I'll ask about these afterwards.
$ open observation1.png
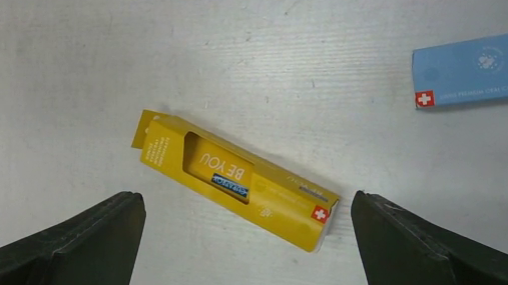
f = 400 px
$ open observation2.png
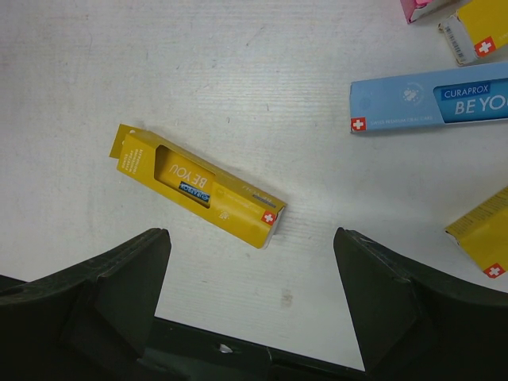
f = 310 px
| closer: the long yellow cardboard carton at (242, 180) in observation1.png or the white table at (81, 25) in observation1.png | the long yellow cardboard carton |
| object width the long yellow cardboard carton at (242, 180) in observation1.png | 47 millimeters |
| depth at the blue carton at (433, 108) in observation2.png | 214 millimeters |
